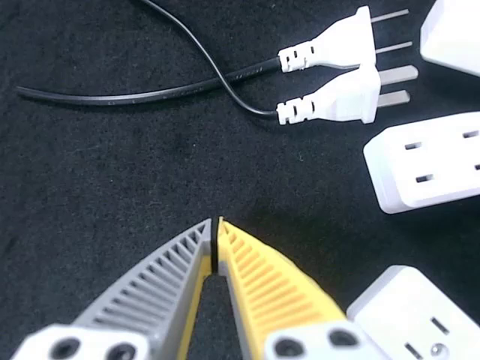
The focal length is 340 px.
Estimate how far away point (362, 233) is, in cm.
13.8
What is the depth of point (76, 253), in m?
0.150
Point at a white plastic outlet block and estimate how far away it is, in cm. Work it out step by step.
Location: (431, 161)
Edges: (419, 122), (435, 204)
Size in pixels = √((435 - 419)² + (204 - 122)²) = 84 px
Actual size ≈ 2.9 cm
Depth = focal length · actual size / size in pixels = 340 · 2.9 / 84 = 11.7 cm
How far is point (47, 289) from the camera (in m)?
0.148
